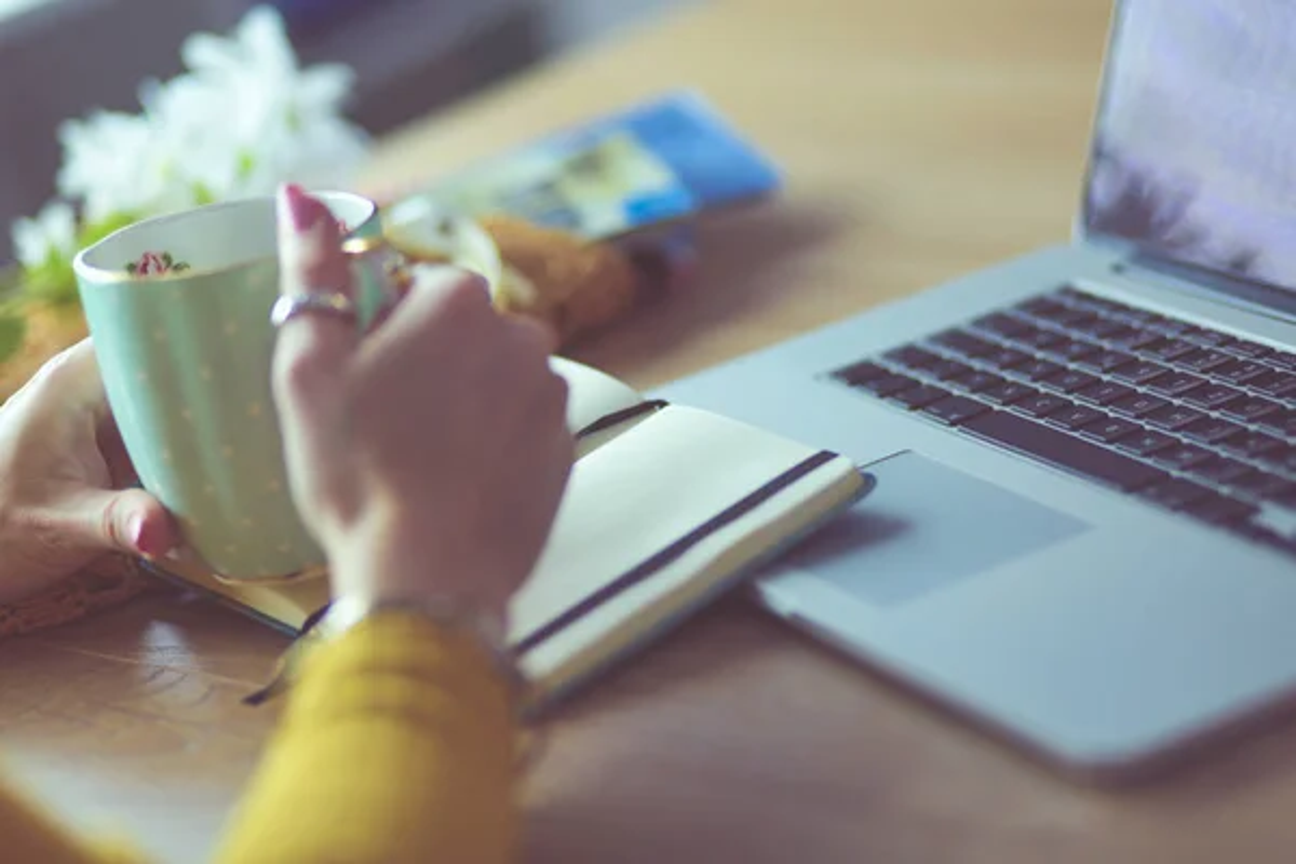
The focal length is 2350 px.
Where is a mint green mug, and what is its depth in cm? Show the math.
Pixel: (212, 370)
Opposite edges: (195, 210), (230, 577)
Size in the image = √((230 - 195)² + (577 - 210)²) = 369 px
True size ≈ 9.6 cm
Distance = focal length · true size / size in the image = 2350 · 9.6 / 369 = 61.1 cm
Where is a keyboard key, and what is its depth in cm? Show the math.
Pixel: (1063, 450)
Opposite edges: (973, 420), (1156, 480)
Size in the image = √((1156 - 973)² + (480 - 420)²) = 193 px
True size ≈ 5.4 cm
Distance = focal length · true size / size in the image = 2350 · 5.4 / 193 = 65.8 cm
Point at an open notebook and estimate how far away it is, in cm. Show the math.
Pixel: (629, 528)
Opposite edges: (163, 573), (849, 463)
Size in the image = √((849 - 163)² + (573 - 463)²) = 695 px
True size ≈ 18.4 cm
Distance = focal length · true size / size in the image = 2350 · 18.4 / 695 = 62.2 cm
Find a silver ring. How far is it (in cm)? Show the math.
Pixel: (314, 305)
Opposite edges: (271, 309), (355, 305)
Size in the image = √((355 - 271)² + (309 - 305)²) = 84 px
True size ≈ 2.0 cm
Distance = focal length · true size / size in the image = 2350 · 2.0 / 84 = 56.0 cm
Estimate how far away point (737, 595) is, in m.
0.615
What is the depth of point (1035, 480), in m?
0.639
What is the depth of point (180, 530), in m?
0.627
